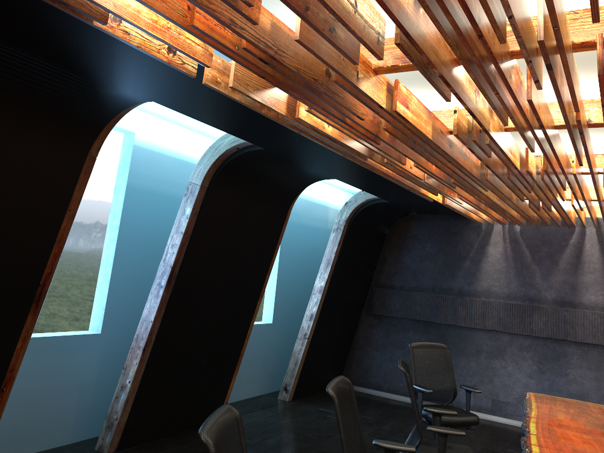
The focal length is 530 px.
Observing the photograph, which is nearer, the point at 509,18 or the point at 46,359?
the point at 509,18

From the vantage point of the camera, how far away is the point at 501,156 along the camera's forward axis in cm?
412

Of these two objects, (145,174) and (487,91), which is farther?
(145,174)

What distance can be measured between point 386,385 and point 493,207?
13.2 feet

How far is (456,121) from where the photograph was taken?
139 inches

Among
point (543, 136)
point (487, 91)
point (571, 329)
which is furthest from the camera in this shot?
point (571, 329)

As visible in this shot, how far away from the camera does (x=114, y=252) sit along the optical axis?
597 centimetres

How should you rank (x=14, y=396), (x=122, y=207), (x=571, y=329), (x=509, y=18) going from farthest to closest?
(x=571, y=329) → (x=122, y=207) → (x=14, y=396) → (x=509, y=18)

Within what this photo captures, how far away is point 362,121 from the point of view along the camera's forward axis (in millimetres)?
3545

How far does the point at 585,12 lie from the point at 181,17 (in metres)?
1.91

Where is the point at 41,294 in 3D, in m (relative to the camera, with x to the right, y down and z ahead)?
(-2.05, 0.53, 4.30)

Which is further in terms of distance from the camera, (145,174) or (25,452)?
(145,174)

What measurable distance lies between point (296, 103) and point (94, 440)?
4.34 meters

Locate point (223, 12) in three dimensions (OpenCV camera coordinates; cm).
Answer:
(-33, -91, 215)

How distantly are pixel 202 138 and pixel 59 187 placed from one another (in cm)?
316

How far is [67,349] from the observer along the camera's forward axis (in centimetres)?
557

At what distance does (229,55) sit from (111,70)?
1.14 metres

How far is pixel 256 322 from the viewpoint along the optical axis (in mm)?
8587

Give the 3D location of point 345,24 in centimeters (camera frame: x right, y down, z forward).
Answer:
(18, -83, 208)

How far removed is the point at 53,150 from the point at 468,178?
3737mm

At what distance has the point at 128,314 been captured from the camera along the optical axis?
621 cm

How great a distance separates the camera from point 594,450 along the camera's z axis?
166 inches

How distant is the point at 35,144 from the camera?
12.5 feet
